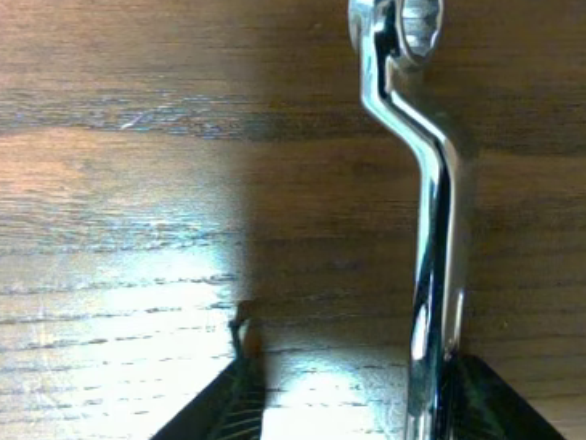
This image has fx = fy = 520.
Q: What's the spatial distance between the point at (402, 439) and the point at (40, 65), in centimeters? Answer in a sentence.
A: The 3D distance between the point at (402, 439) and the point at (40, 65) comes to 9.1 centimeters.
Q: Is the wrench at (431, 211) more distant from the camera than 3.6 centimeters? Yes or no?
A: Yes.
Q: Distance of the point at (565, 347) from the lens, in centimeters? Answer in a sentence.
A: The point at (565, 347) is at a depth of 8.9 centimeters.
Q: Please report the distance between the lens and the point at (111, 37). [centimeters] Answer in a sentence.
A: The range from the camera to the point at (111, 37) is 8.5 centimeters.
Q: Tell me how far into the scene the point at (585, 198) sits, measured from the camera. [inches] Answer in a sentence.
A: Looking through the camera, the point at (585, 198) is about 3.2 inches away.
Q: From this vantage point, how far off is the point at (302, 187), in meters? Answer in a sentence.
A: The point at (302, 187) lies at roughly 0.087 meters from the camera.
